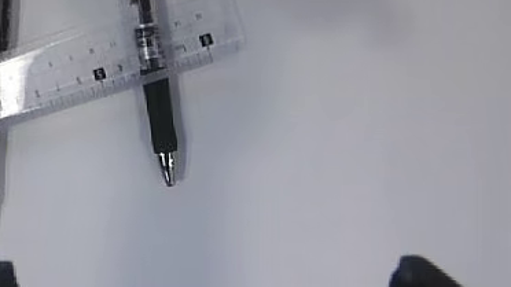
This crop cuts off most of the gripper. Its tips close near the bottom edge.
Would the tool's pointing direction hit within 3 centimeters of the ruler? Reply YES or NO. NO
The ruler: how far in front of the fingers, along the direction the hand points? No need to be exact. 19 centimeters
